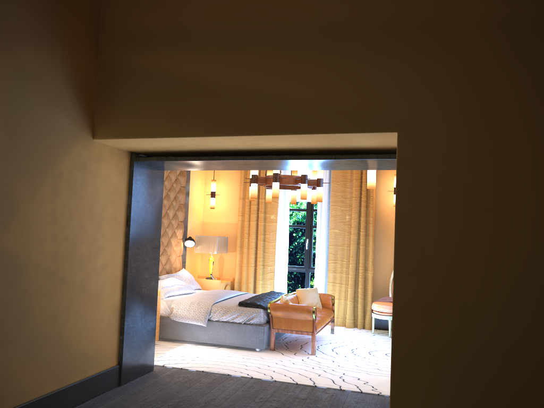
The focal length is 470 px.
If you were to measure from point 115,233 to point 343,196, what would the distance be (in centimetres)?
458

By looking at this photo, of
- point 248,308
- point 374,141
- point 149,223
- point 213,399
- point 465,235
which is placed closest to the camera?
point 465,235

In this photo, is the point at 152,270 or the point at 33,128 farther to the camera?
the point at 152,270

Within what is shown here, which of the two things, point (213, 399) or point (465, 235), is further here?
point (213, 399)

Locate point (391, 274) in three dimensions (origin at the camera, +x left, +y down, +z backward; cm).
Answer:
(-197, 100, -775)

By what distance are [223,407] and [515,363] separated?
2.28 meters

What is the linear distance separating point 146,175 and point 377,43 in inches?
101

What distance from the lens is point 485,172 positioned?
10.1ft

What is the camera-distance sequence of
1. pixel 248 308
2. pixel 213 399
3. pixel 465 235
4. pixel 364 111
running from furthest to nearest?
pixel 248 308
pixel 213 399
pixel 364 111
pixel 465 235

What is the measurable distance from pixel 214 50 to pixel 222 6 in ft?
1.16

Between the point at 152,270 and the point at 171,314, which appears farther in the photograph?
the point at 171,314

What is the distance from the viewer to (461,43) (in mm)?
3177

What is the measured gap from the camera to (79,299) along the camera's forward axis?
386cm

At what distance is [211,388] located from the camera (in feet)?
14.5

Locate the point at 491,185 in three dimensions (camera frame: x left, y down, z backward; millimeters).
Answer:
(-1431, -184, -3069)

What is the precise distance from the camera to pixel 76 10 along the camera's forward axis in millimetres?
3739

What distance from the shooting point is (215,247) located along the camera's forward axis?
8.02 metres

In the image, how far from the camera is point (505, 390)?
2.97 meters

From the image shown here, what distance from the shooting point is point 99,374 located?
13.4 feet

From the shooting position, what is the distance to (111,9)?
4.01 meters

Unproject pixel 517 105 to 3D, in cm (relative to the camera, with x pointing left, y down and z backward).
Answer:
(-159, -70, -305)

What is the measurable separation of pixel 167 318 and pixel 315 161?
11.0 ft

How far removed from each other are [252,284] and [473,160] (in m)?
5.69
